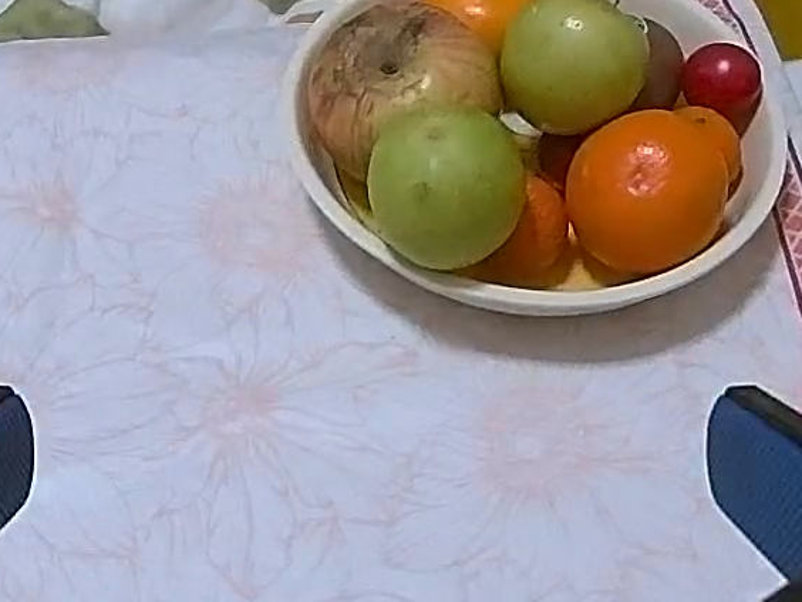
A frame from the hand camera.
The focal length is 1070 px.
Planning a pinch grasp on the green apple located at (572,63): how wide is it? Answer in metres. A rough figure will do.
Around 0.05 m
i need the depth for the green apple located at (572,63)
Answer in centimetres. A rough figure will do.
Around 37 cm
